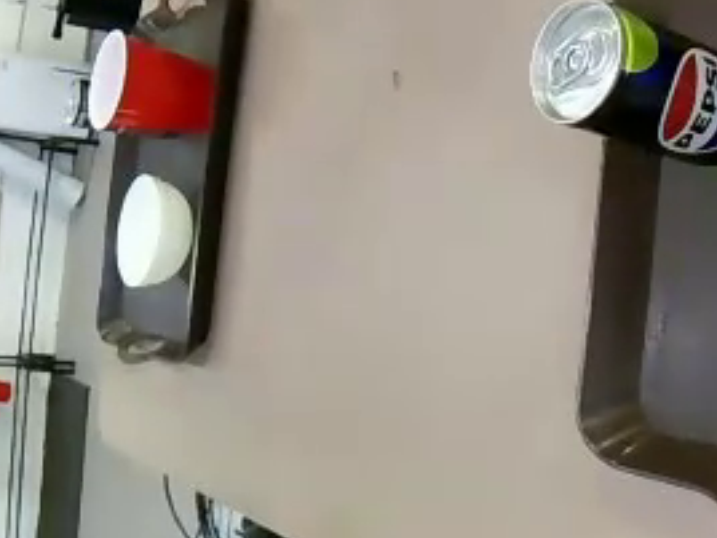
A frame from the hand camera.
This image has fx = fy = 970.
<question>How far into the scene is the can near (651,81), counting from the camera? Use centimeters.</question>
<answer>35.6 centimeters.</answer>
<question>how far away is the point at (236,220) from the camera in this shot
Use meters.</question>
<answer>0.897 meters.</answer>
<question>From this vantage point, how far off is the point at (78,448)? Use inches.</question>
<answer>172.4 inches.</answer>
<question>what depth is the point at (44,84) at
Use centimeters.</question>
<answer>469.0 centimeters.</answer>
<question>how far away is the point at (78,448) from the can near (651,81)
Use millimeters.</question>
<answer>4363 millimeters.</answer>
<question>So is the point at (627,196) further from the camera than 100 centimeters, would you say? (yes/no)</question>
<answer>No.</answer>
